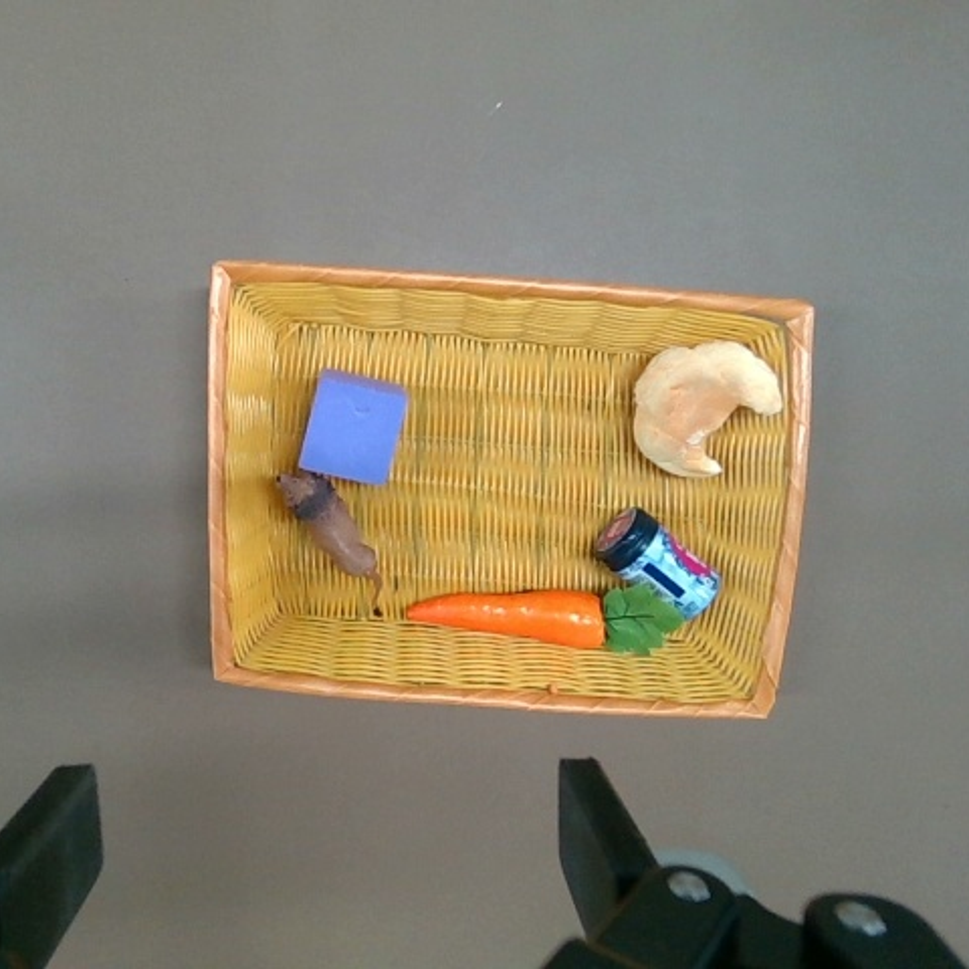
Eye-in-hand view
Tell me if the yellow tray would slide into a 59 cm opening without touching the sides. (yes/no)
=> Yes
